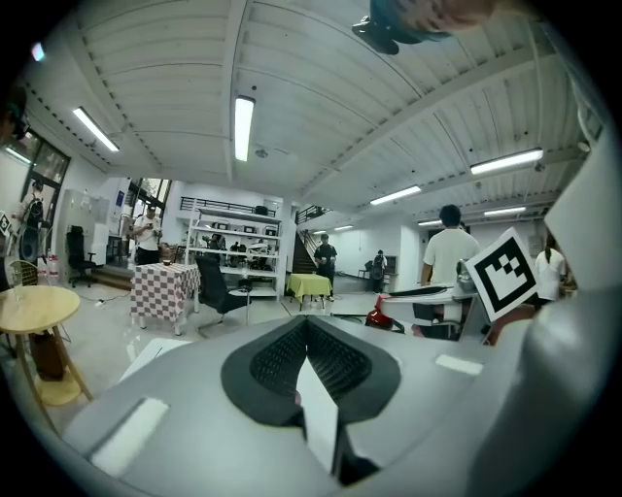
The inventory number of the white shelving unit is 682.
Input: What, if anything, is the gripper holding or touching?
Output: A thin, flat white object appears to be between the dark jaws of the gripper.
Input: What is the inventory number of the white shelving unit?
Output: Inventory number 682
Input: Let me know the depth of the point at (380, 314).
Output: 0.19 metres
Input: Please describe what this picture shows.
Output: A wide-angle view from a gripper shows a bright indoor space with several people, tables, chairs, and a white shelving unit beneath a white ceiling with strip lights.
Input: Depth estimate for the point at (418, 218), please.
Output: 4.49 metres
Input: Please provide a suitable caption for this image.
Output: A fisheye view of people and furniture in a spacious white room.
